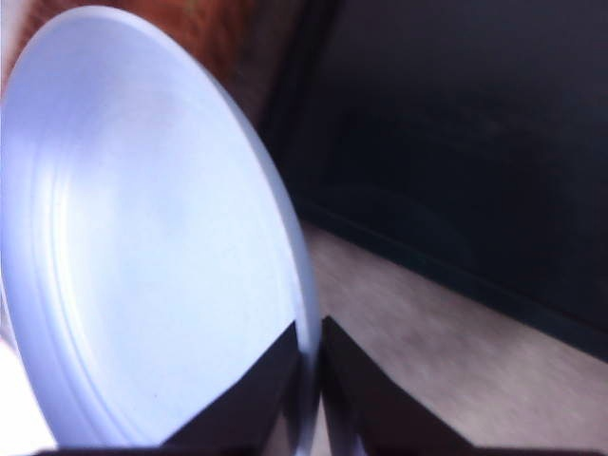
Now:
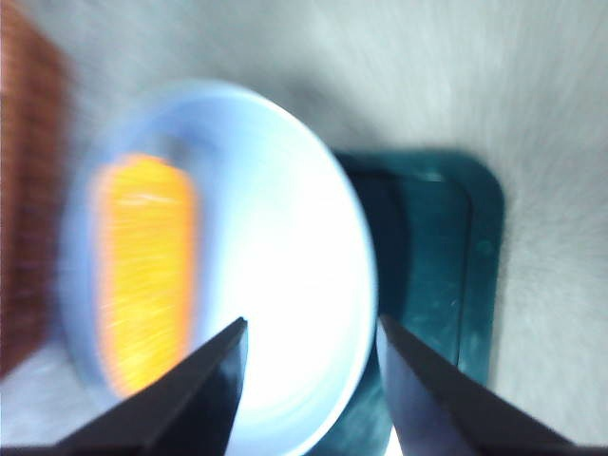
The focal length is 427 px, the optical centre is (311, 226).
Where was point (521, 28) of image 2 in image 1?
out of view
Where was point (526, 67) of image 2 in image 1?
out of view
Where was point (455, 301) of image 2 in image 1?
out of view
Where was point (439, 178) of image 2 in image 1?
out of view
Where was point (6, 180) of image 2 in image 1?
out of view
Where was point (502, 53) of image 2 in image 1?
out of view
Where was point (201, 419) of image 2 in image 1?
on the gripper
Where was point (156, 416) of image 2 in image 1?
on the gripper
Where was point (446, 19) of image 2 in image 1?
out of view
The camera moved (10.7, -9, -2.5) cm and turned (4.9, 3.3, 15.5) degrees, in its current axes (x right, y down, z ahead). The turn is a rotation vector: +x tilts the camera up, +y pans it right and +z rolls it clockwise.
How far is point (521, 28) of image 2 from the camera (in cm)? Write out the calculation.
Match in image 1: out of view, so can't triangulate
Depth ≈ 17.9 cm
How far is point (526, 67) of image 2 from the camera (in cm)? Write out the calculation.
Match in image 1: out of view, so can't triangulate
Depth ≈ 17.8 cm
